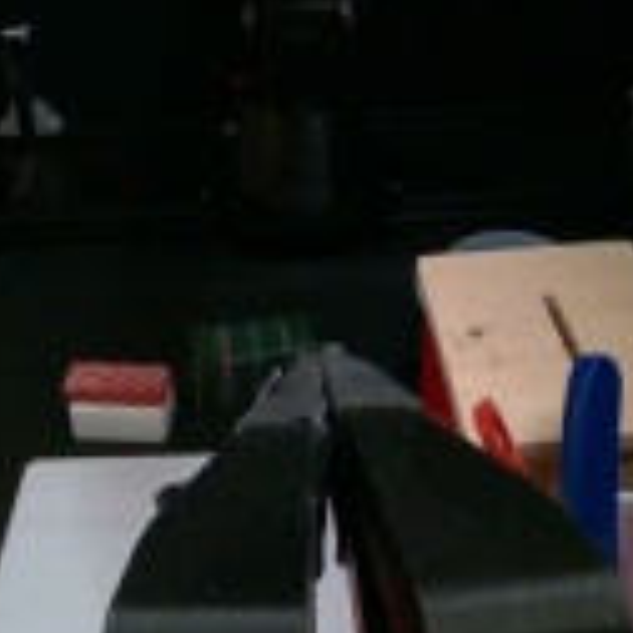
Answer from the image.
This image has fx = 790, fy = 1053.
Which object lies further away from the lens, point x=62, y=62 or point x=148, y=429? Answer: Point x=62, y=62
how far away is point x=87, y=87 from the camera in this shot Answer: ~0.926 meters
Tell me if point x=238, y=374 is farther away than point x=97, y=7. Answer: No
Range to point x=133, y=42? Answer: ~0.905 meters
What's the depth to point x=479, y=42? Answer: ~0.930 meters
